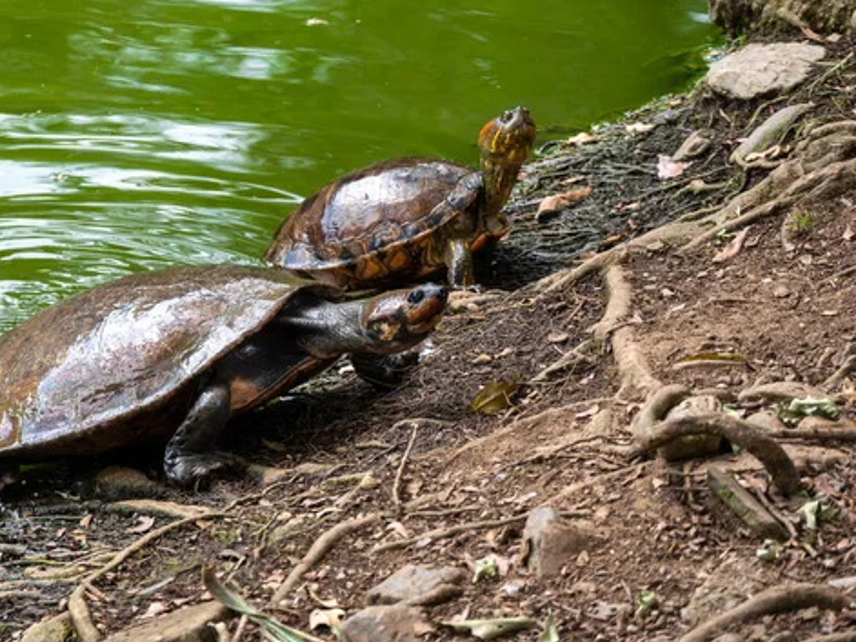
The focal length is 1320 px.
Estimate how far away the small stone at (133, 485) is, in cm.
546.5
